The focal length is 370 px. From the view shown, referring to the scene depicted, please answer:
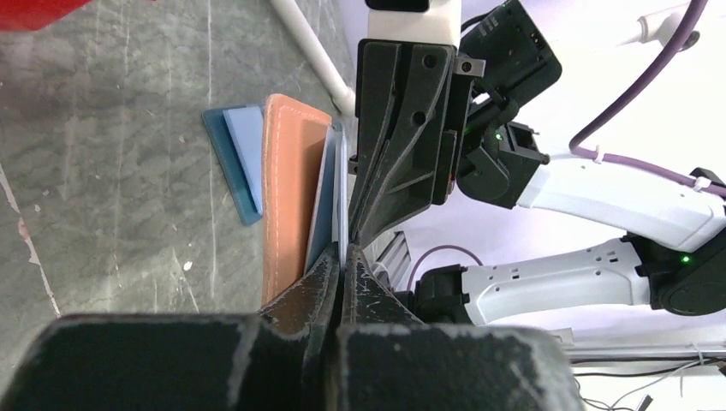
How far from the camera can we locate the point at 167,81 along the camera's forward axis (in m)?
0.273

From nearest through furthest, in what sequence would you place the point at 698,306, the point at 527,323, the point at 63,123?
the point at 63,123
the point at 698,306
the point at 527,323

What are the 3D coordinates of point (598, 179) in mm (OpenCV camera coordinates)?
(211, -25, 328)

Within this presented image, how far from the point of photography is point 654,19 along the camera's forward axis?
0.455 m

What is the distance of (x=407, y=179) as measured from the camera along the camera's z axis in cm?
22.6

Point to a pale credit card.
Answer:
[343, 205]

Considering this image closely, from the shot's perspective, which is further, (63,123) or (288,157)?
(63,123)

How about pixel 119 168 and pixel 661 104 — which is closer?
pixel 119 168

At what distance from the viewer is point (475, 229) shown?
2.486 feet

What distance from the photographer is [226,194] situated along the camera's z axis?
311mm

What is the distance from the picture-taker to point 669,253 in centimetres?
36.6

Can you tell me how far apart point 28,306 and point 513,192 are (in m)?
0.343

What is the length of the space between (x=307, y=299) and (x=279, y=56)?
0.412 meters

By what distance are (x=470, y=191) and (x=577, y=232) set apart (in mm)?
479

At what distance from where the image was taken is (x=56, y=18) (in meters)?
0.187

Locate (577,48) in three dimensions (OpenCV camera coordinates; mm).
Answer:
(282, -209, 479)

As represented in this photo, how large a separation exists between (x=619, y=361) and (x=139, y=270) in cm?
84.1

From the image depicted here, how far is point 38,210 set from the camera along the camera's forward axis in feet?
0.597
